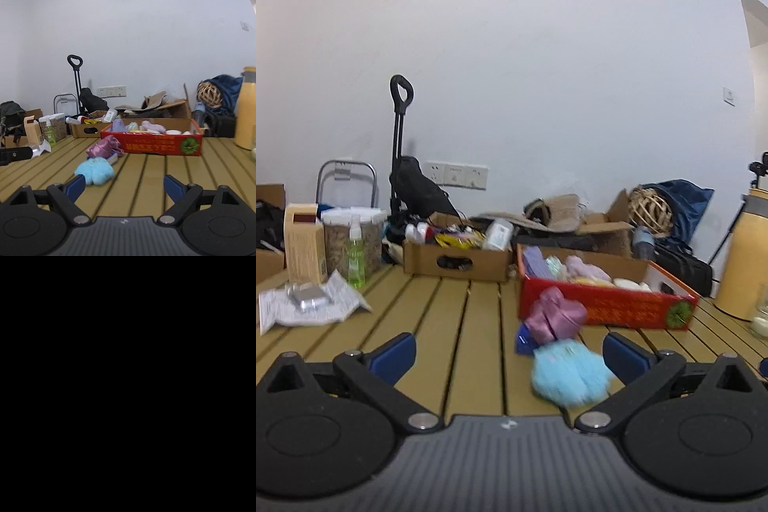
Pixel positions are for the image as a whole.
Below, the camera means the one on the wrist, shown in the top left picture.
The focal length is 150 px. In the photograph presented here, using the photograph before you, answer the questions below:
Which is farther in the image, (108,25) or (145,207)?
(108,25)

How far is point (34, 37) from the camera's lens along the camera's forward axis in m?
1.221

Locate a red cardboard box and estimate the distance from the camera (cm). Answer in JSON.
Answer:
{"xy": [152, 145], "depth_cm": 44.1}

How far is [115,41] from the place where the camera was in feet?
3.623

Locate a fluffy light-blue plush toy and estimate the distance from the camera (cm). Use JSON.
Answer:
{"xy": [94, 171], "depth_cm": 30.3}

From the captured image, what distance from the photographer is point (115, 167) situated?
38.6 cm

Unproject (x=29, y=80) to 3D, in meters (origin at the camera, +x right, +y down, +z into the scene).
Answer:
(-1.130, -0.580, 1.370)

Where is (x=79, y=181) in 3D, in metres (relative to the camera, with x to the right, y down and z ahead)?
(-0.040, 0.044, 0.111)

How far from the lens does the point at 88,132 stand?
2.199 feet

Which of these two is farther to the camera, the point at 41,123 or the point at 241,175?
the point at 41,123

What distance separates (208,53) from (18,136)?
1550mm

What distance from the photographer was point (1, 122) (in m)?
1.092

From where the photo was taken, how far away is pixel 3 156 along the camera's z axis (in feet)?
0.456

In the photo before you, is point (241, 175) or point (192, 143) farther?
point (192, 143)

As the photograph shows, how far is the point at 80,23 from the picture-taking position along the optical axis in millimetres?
1107

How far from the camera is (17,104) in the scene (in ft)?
4.473

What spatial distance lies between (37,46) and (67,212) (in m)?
1.841

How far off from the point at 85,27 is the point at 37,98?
3.047ft

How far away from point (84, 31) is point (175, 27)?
0.817m
